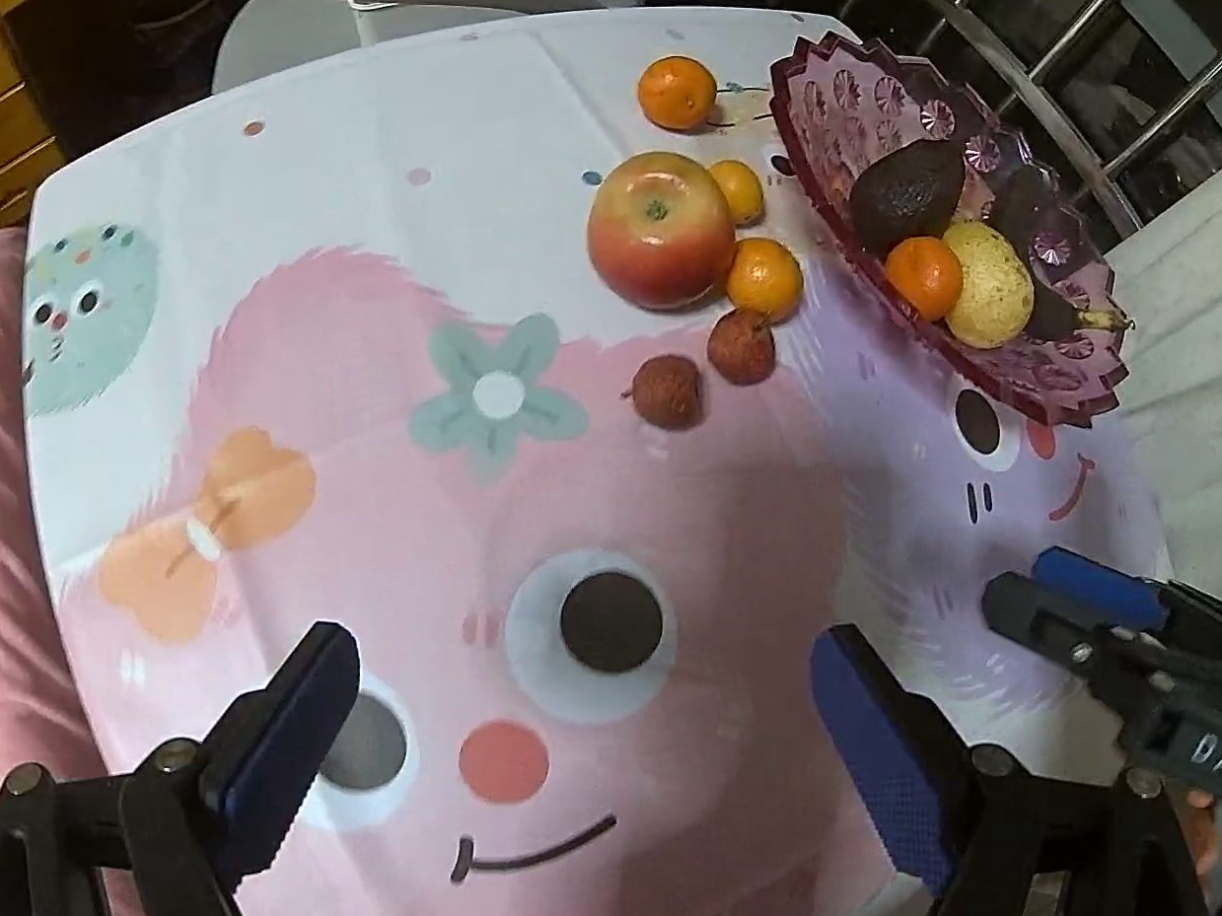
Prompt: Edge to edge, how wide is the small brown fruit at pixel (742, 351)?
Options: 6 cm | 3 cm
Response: 3 cm

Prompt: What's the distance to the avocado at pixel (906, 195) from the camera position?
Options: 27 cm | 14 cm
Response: 27 cm

